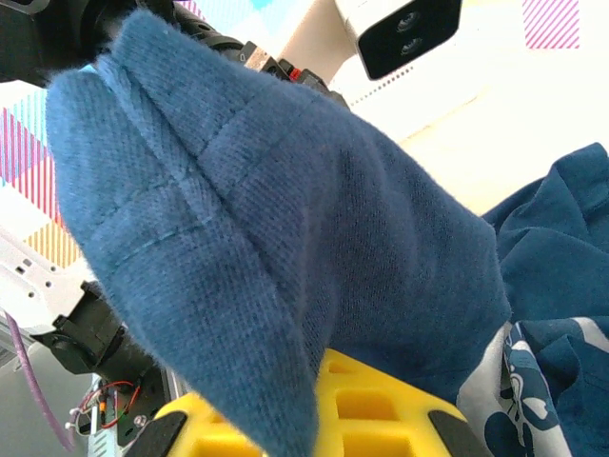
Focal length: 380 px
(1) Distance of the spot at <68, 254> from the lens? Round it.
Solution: 70 centimetres
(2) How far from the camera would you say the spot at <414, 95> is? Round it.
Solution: 68 centimetres
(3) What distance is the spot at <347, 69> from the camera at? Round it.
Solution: 73 centimetres
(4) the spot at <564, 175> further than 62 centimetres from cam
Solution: no
